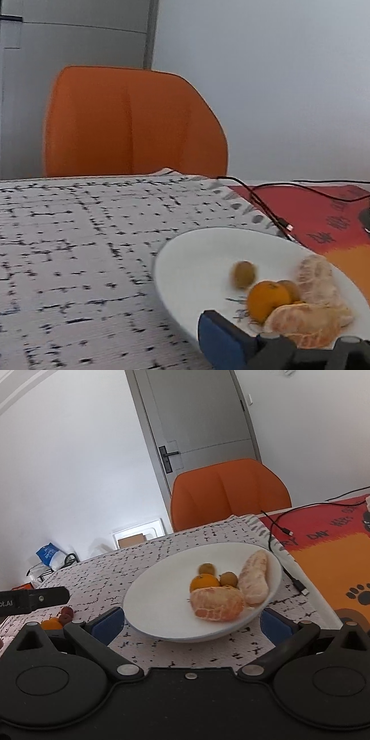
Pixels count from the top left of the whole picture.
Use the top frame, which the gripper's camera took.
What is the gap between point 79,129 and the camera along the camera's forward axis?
2.420 ft

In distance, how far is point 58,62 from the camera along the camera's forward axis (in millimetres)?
1588

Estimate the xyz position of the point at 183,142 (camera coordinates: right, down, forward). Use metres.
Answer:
(-0.003, -0.108, 0.928)

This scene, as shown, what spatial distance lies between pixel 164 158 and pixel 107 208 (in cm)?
47.0

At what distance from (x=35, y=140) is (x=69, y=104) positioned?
3.416 feet

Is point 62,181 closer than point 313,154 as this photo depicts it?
Yes

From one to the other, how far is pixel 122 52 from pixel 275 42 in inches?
34.20

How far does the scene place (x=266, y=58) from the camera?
3.896ft

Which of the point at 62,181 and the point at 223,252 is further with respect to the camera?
the point at 62,181

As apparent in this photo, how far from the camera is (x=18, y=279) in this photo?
29.0 cm

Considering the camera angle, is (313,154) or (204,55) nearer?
(313,154)

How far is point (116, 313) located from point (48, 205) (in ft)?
0.668

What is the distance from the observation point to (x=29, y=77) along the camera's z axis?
1.538 metres

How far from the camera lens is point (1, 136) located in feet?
5.116

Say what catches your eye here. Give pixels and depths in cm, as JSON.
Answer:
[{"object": "white ceramic bowl", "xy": [180, 259], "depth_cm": 33.4}]

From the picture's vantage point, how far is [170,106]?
918 mm

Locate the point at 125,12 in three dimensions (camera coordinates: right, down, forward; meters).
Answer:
(-0.252, -0.851, 1.672)

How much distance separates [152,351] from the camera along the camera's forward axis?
0.838 ft
